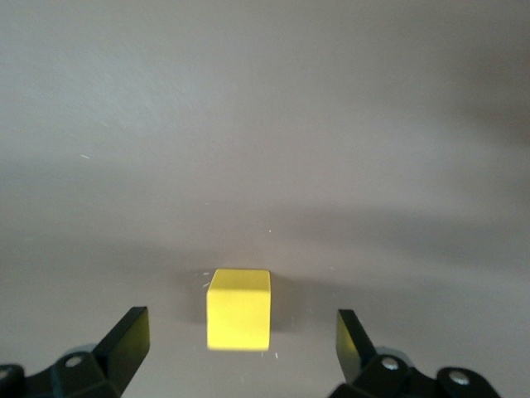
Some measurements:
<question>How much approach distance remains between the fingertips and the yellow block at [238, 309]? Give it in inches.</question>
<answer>approximately 3.1in</answer>
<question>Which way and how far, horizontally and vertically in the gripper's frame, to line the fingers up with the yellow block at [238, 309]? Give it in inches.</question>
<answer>left by 0.4in, then down by 1.3in</answer>
